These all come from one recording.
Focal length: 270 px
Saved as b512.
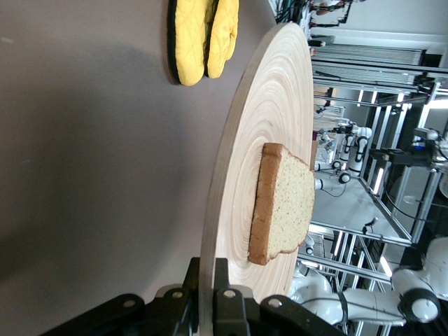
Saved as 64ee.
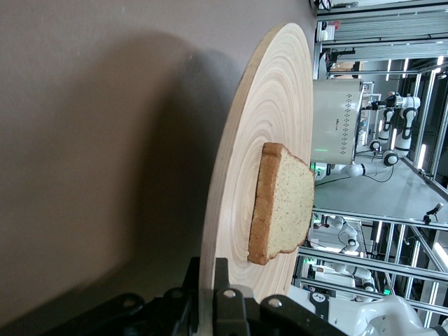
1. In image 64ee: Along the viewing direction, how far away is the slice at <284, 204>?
23.6 centimetres
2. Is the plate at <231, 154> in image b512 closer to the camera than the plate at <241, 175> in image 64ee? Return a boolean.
True
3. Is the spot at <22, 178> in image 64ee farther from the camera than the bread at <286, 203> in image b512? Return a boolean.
False
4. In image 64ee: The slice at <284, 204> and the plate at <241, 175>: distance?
6.7 centimetres
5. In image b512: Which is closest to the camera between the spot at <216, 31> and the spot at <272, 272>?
The spot at <272, 272>
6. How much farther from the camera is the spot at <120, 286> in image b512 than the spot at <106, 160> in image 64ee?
18.6 centimetres
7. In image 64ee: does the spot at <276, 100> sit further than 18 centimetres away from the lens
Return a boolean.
True
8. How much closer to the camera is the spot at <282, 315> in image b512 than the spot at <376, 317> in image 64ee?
64.6 centimetres
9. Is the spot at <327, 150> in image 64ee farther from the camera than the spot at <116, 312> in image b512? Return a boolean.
True
